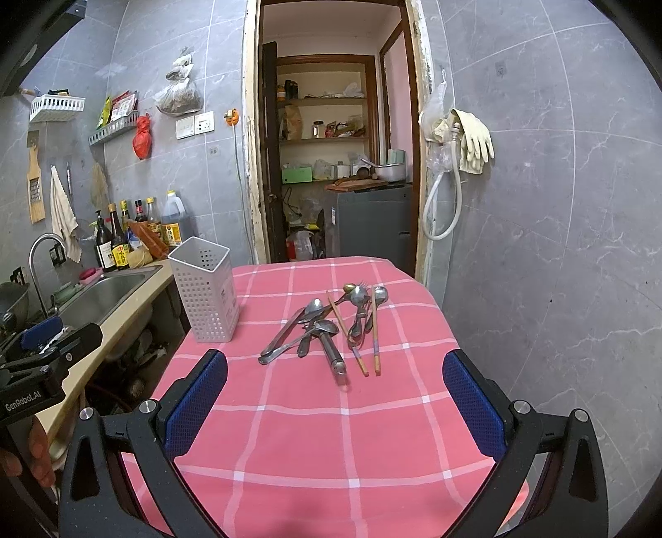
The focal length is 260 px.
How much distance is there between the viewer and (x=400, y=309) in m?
0.456

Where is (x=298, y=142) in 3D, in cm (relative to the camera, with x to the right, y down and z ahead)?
(-30.4, -120.4, 200.3)

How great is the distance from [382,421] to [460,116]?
0.907m

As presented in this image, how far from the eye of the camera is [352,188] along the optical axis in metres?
1.304

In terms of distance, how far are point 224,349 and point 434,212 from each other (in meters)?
0.929

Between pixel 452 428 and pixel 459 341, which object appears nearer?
pixel 452 428

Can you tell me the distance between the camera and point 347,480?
0.187 m

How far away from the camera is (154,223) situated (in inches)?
34.15

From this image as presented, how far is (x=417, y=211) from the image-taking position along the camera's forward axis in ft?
3.479

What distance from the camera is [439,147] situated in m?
0.844

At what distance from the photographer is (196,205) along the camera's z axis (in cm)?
90.2

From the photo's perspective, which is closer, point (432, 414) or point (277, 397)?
point (432, 414)

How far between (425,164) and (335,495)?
1084 millimetres

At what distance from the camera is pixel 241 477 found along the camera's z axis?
0.181m

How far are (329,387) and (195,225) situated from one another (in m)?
0.918

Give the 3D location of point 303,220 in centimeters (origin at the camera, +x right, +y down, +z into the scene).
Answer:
(-25.8, -51.9, 221.2)

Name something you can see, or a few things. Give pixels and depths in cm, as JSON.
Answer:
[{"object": "white perforated holder", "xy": [206, 290], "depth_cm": 36.7}, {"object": "open doorway", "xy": [331, 157], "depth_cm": 211.2}, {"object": "pink checked tablecloth", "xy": [315, 435], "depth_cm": 24.3}, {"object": "utensils", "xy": [328, 327], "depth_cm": 42.5}]
